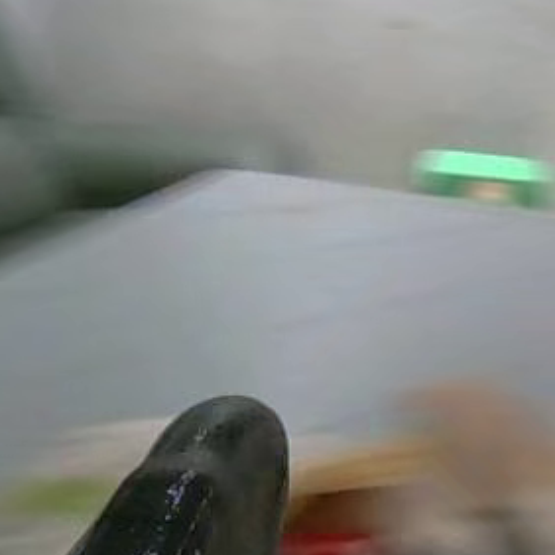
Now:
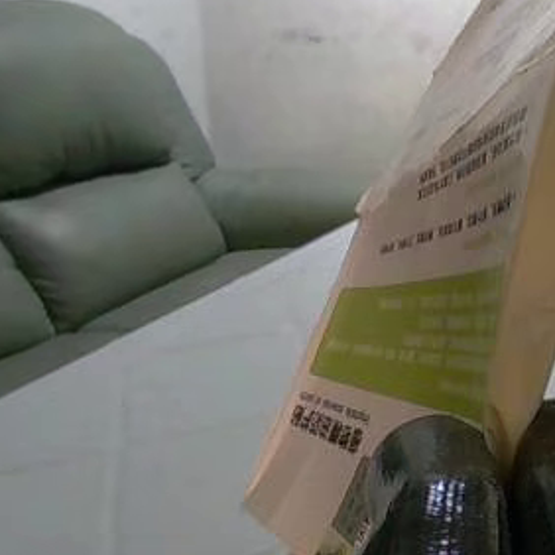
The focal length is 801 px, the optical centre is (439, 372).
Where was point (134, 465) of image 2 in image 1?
[7, 412]
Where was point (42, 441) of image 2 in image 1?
out of view
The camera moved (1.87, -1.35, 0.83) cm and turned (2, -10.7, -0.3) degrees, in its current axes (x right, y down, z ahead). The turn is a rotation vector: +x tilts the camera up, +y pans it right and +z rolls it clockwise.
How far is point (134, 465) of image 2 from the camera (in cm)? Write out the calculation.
Same point in image 1: (7, 412)
Lens distortion: small
Corrected for the turn = (7, 412) rotated by (-2, 10.7, 0.3) degrees = (183, 434)
Disparity in x = 183 − 134 = 49 px
Pixels from centre = 183 − 439 = -256 px
Depth = (focal length × move right − pixels from centre × move ahead) / disparity = (801 × 1.87 − (-256) × 0.83) / 49 = (1497.87 − (-212.48)) / 49 = 1710.35 / 49 = 34.9 cm
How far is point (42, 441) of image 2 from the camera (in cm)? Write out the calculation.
Same point in image 1: out of view, so can't triangulate
Depth ≈ 38.0 cm
